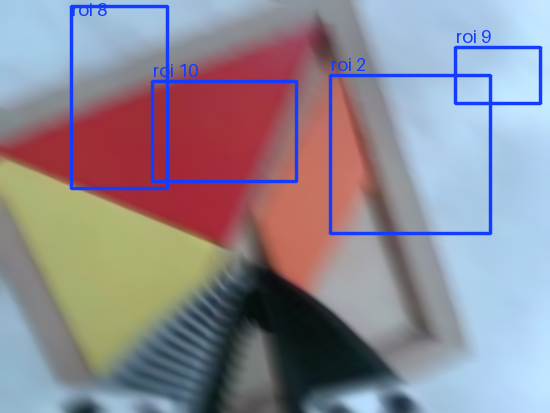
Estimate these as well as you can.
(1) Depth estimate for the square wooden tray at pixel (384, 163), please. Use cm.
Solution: The distance between the camera and the square wooden tray at pixel (384, 163) comes out to 11.1 cm.
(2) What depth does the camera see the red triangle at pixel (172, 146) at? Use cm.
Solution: Looking through the camera, the red triangle at pixel (172, 146) is about 10.5 cm away.
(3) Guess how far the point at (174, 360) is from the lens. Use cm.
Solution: Looking through the camera, the point at (174, 360) is about 8.6 cm away.
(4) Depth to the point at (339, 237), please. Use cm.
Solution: The point at (339, 237) is at a depth of 11.5 cm.
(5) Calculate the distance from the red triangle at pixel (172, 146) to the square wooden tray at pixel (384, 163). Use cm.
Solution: From the red triangle at pixel (172, 146) to the square wooden tray at pixel (384, 163) it is 5.9 cm.
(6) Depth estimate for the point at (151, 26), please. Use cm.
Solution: The point at (151, 26) is at a depth of 10.9 cm.
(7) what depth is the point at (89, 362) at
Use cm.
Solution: The camera sees the point at (89, 362) at a depth of 10.9 cm.
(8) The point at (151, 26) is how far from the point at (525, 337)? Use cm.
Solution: The vector from the point at (525, 337) to the point at (151, 26) has a length of 15.2 cm.
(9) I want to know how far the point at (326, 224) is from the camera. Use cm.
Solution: From where the picture was taken, the point at (326, 224) is about 11.4 cm away.
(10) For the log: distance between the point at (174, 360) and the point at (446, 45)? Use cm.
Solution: Between the point at (174, 360) and the point at (446, 45), the distance is 11.5 cm.
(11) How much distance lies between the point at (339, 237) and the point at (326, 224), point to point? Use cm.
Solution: The estimated distance from the point at (326, 224) to the point at (339, 237) is 0.5 cm.
